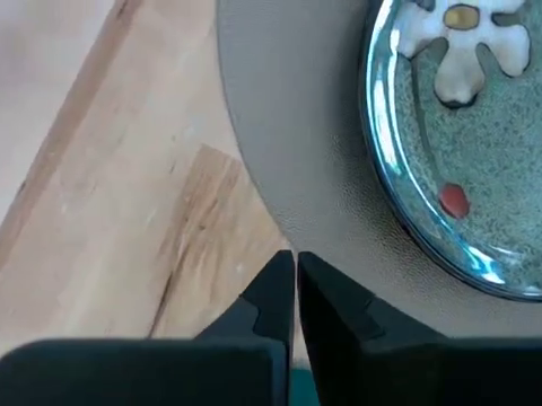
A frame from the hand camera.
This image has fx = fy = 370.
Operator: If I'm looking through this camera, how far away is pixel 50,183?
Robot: 16.5 centimeters
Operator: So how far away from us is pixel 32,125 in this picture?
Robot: 16.4 centimeters
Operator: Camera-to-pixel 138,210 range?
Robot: 17.3 centimeters
